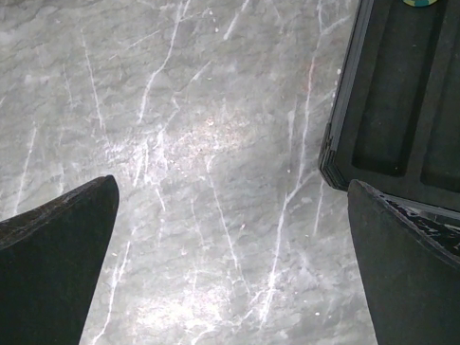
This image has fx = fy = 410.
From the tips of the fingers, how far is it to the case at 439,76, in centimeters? 21.7 cm
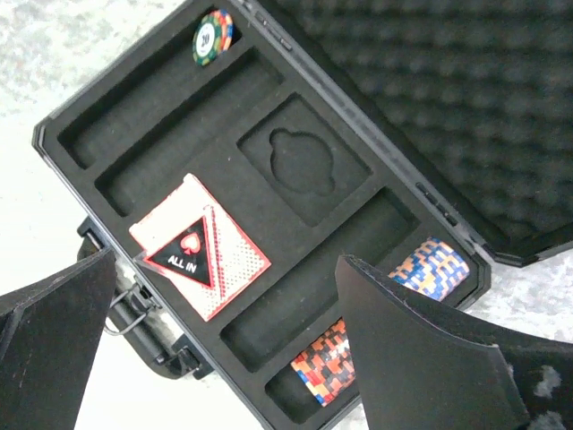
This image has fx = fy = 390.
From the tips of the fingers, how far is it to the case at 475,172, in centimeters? 23.4 cm
